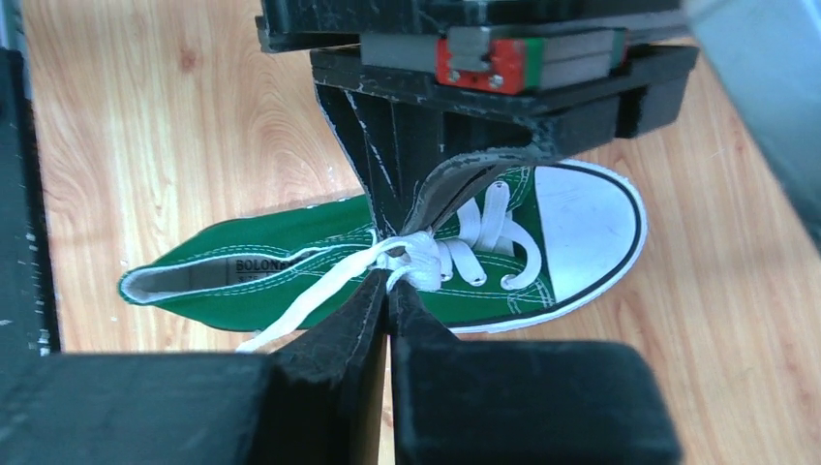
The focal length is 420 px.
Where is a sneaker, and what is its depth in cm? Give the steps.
Pixel: (526, 259)
Edge pixels: (170, 311), (646, 224)
Size in pixels = sqrt((646 - 170)**2 + (311 - 224)**2) = 484 px
Real size ~ 24.5 cm
Depth = focal length * real size / size in pixels = 420 * 24.5 / 484 = 21.3 cm
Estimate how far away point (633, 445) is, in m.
0.029
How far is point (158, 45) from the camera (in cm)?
28.1
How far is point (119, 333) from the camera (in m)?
0.270
